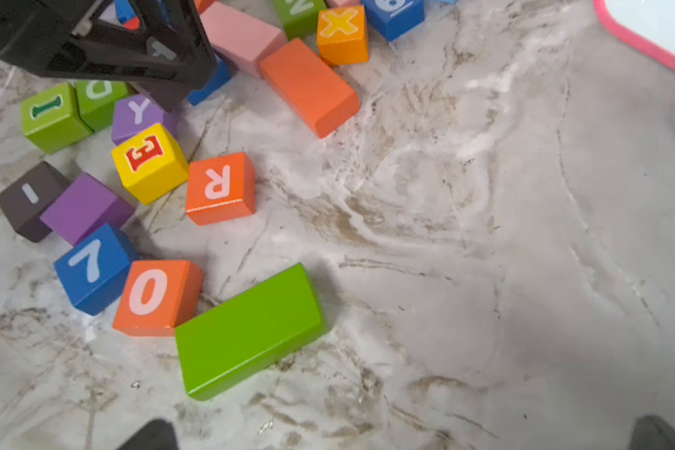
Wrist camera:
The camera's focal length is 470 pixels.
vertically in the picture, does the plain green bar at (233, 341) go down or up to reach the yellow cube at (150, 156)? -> Up
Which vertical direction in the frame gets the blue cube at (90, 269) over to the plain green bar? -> Down
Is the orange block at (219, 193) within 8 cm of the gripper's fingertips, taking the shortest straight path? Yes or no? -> No
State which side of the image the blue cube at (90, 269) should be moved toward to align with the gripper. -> Right
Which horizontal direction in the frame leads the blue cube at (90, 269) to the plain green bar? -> Right
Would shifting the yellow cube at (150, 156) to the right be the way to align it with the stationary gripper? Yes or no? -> Yes
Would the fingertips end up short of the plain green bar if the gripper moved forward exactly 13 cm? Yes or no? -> No
